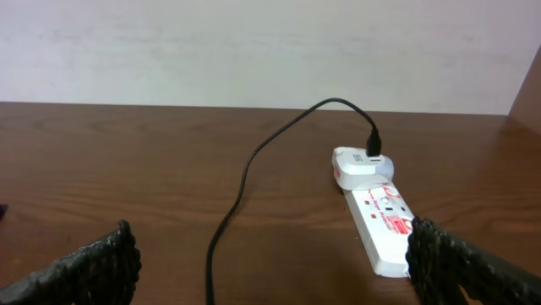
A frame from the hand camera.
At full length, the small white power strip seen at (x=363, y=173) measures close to 0.156 meters.
